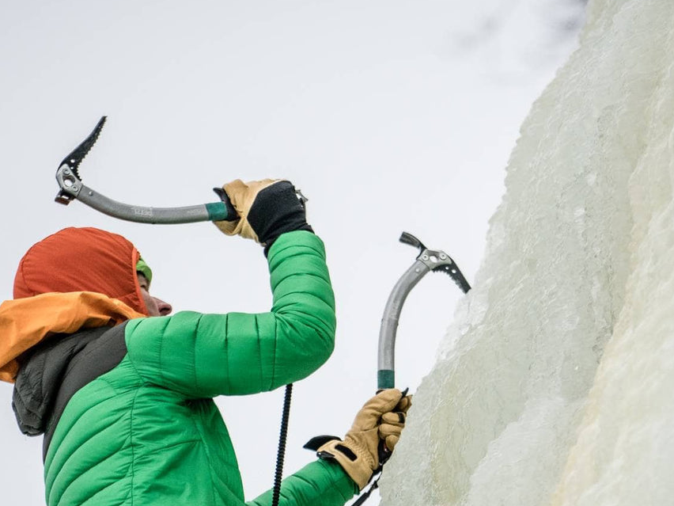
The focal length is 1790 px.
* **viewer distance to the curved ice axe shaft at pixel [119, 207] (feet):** 11
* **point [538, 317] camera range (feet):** 10
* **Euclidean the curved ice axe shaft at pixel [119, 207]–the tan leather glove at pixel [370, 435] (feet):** 2
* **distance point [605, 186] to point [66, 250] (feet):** 3
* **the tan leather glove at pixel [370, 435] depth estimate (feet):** 11
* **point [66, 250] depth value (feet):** 11
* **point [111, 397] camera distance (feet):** 10
